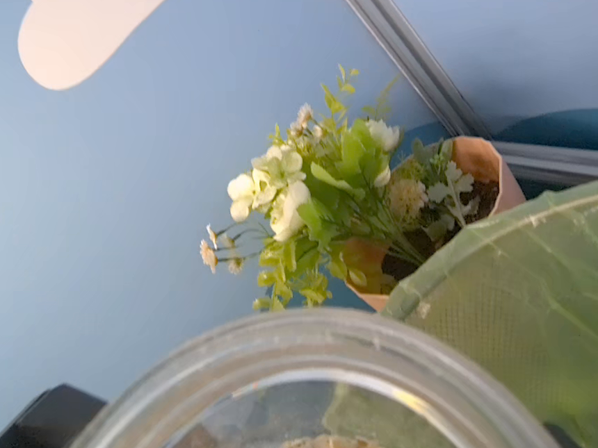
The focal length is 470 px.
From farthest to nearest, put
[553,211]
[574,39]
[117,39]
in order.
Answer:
[117,39] → [574,39] → [553,211]

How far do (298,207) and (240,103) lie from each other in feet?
0.696

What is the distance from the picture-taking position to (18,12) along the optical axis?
1.577 ft

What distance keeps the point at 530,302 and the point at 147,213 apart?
445mm

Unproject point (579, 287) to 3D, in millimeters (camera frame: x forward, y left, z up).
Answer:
(240, -143, -29)

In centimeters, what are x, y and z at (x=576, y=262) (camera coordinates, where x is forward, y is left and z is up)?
(23.4, -13.9, -1.7)

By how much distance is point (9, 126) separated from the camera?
0.502 m

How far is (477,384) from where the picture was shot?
7.8 cm

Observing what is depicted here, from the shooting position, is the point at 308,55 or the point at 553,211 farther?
the point at 308,55

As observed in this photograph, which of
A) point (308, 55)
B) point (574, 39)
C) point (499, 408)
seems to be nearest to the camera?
point (499, 408)

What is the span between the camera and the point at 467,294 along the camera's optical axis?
25.1 cm

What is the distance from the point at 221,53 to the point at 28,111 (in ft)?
0.726

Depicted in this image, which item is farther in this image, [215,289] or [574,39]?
[215,289]

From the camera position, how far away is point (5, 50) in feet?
1.591

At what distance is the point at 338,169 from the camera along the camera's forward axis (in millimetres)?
434

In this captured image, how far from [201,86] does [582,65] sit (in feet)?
1.360

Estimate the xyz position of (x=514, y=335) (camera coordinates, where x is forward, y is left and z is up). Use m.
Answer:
(0.259, -0.118, -0.056)

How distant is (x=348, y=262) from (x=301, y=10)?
31.1 centimetres

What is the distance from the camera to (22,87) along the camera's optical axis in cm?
49.7

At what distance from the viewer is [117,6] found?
50.9cm

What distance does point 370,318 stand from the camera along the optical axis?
8.4 cm

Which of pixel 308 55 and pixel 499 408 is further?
pixel 308 55

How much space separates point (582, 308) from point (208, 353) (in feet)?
0.757
